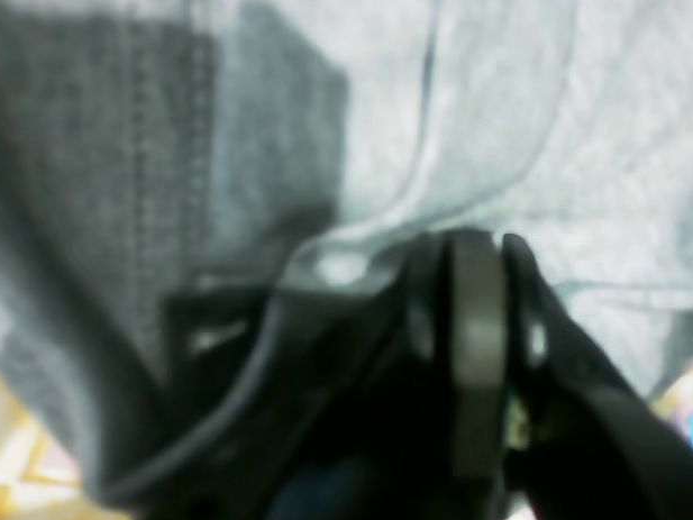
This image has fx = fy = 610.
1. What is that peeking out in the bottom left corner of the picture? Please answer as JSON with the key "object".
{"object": "a yellow and white patterned surface"}
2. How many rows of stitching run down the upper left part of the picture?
There are two rows of stitching.
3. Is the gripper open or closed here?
The gripper looks closed, with its dark fingers close together.
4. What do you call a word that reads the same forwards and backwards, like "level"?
A word that reads the same in both directions is called a palindrome.
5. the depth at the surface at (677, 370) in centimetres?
11.5 centimetres.
